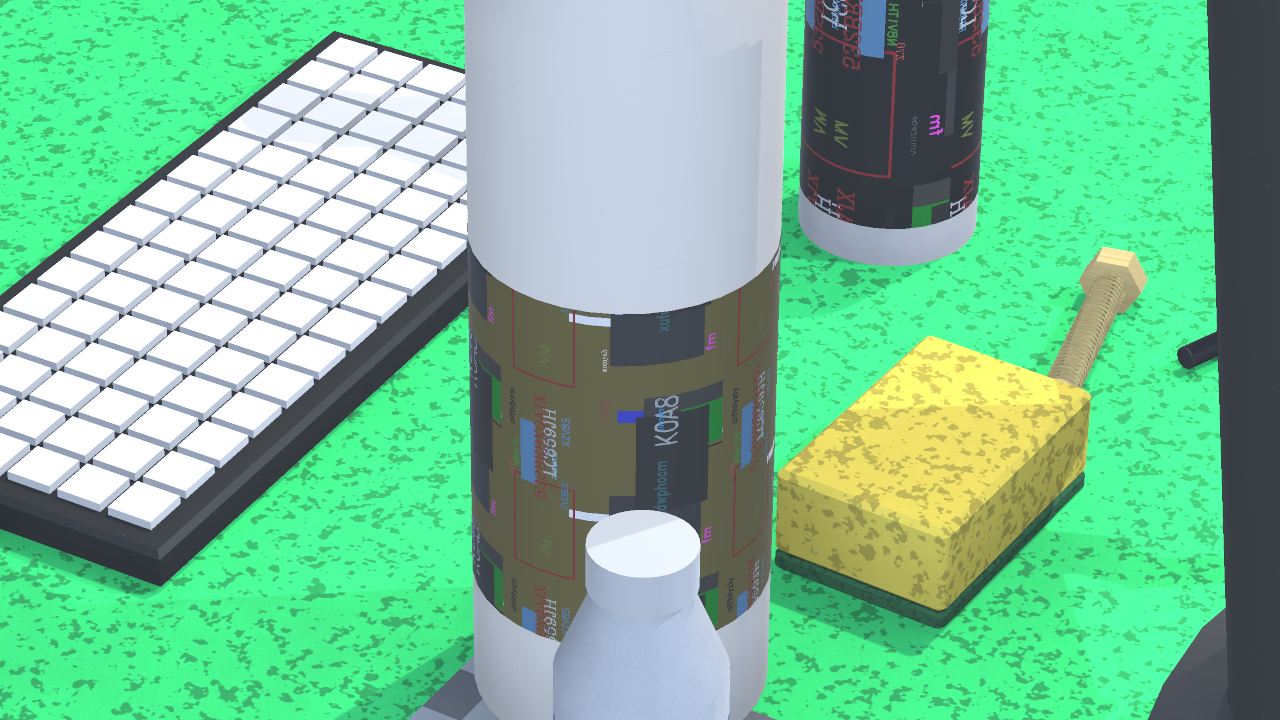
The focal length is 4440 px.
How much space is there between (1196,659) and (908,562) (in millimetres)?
242

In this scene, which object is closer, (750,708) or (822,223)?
(750,708)

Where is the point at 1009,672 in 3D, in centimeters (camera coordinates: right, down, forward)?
(11.1, 9.4, 133.2)

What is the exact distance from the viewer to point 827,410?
1.447 metres

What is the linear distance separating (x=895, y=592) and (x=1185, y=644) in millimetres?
89

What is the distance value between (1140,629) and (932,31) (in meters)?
0.232

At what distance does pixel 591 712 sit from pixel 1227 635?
18.0cm

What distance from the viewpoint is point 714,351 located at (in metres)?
1.226

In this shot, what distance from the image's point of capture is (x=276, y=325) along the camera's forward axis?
1459mm

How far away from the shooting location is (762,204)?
1215mm

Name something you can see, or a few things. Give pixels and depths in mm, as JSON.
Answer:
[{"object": "keyboard", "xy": [234, 308], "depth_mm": 1465}]

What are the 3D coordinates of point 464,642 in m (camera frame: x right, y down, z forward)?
(-0.053, 0.085, 1.342)

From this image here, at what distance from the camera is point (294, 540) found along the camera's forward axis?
138.5 cm

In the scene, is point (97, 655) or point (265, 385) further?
point (265, 385)

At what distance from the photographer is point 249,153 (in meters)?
1.546

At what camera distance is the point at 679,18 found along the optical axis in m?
1.167

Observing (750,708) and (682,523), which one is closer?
(682,523)

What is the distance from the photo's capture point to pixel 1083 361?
4.752 feet
